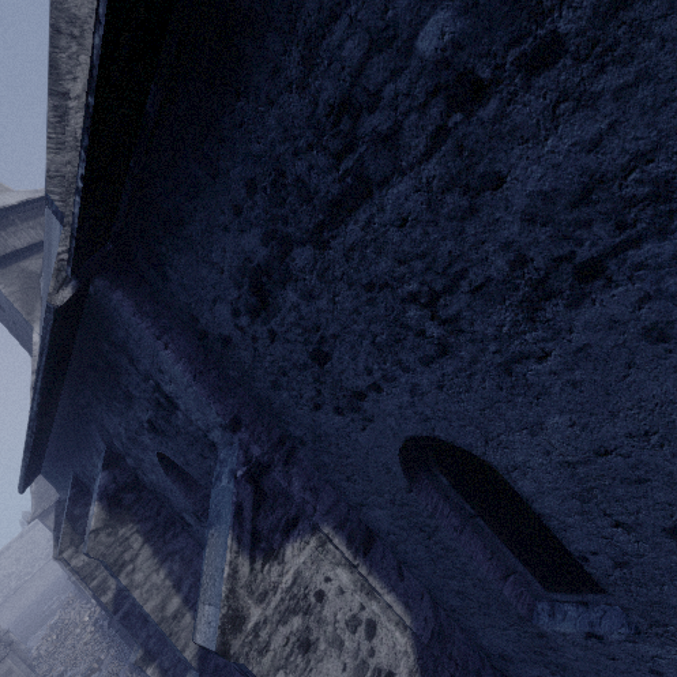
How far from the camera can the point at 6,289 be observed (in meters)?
15.2

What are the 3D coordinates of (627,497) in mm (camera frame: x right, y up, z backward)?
(1744, -945, -2677)

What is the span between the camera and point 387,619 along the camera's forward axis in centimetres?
463

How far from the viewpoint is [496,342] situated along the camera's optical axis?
254 cm

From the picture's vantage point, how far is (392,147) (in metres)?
2.18

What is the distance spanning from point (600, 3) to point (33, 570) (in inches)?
3550

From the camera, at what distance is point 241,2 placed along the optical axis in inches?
85.1

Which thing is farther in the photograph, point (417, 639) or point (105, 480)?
point (105, 480)

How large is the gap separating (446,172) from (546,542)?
314cm

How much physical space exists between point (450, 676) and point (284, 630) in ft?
6.42

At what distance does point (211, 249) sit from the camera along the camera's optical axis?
139 inches

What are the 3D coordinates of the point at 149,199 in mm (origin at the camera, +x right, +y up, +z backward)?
(-1587, 1182, -3615)

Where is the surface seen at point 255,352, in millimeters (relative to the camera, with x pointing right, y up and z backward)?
(-757, -105, -4058)

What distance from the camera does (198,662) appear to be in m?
7.34

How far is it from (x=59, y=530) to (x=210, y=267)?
1460 cm

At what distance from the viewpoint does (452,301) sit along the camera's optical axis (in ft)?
8.33

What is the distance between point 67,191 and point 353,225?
3437 millimetres

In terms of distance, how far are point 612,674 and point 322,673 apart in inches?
96.3

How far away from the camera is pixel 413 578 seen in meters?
4.88

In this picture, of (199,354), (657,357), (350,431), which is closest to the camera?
(657,357)

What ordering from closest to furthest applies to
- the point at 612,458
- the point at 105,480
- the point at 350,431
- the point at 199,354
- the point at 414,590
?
the point at 612,458
the point at 350,431
the point at 199,354
the point at 414,590
the point at 105,480

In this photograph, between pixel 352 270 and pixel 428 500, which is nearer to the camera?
pixel 352 270

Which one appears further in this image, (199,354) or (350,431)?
(199,354)
